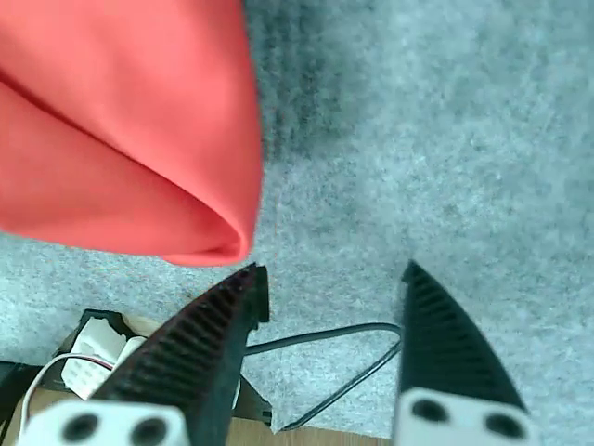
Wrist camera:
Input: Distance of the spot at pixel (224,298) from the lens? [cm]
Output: around 11.5 cm
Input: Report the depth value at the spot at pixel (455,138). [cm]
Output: around 15.9 cm
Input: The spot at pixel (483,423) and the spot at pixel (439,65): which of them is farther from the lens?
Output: the spot at pixel (439,65)
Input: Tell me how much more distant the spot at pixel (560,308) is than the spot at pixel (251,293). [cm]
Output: around 7.6 cm
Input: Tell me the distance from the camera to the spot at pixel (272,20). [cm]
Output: around 14.4 cm
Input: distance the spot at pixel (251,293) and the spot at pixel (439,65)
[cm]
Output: around 9.9 cm
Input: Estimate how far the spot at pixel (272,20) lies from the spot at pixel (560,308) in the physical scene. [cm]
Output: around 18.0 cm
